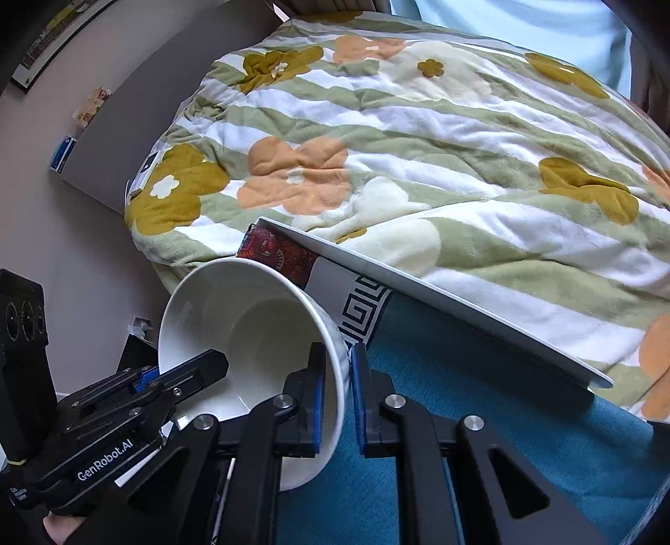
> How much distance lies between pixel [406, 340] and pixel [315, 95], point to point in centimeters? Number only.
63.3
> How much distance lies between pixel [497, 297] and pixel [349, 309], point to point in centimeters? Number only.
22.9
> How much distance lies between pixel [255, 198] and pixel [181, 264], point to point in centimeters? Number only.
20.0
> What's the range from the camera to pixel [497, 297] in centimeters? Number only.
28.3
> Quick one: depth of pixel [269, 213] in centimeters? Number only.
47.0
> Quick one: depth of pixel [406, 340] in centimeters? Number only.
15.0
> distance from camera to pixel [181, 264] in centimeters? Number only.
40.6
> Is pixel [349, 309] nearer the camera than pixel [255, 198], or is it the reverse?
pixel [349, 309]
